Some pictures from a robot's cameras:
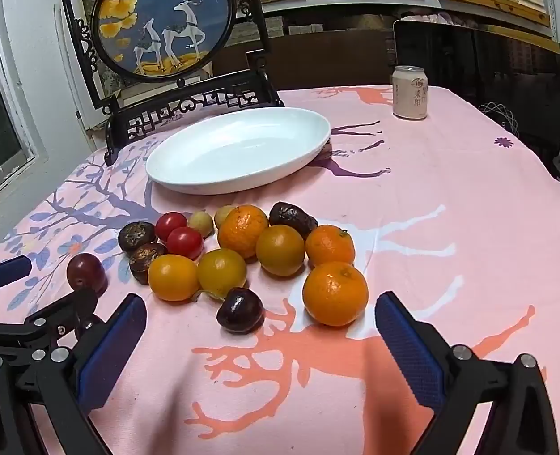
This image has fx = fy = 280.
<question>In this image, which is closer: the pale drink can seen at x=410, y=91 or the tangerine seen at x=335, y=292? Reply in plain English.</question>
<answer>The closer one is the tangerine.</answer>
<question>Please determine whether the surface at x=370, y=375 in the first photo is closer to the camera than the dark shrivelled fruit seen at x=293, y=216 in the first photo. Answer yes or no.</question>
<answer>Yes</answer>
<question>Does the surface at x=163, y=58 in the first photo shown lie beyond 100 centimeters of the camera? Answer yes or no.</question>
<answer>No</answer>
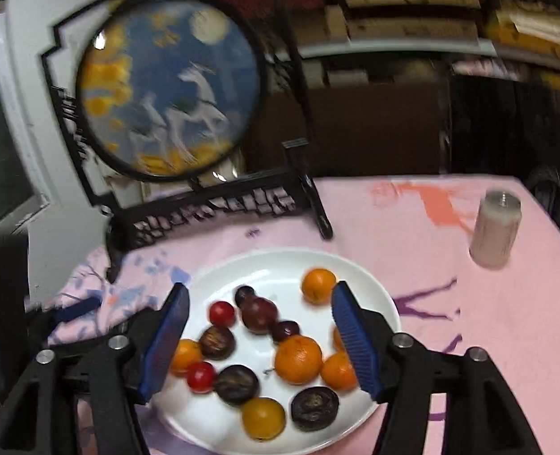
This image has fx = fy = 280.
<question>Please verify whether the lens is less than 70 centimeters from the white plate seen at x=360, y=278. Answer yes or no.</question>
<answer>Yes</answer>
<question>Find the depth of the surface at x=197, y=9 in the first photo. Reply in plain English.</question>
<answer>40.9 centimeters from the camera.</answer>
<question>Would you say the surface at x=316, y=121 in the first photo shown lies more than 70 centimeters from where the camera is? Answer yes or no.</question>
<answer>No</answer>
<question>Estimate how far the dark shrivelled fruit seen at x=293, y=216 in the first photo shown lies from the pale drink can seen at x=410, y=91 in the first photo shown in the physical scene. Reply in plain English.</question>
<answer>roughly 34.6 centimeters</answer>
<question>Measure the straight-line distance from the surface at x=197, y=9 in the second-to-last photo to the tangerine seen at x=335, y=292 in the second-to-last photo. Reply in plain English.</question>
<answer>Around 57.7 centimeters.</answer>
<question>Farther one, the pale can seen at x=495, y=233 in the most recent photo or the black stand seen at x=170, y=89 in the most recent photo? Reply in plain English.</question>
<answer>the black stand</answer>
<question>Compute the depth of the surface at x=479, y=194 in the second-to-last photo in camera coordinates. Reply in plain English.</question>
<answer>Roughly 23.4 centimeters.</answer>
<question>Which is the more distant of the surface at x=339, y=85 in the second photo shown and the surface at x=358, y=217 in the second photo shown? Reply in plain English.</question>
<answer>It would be the surface at x=339, y=85 in the second photo shown.</answer>
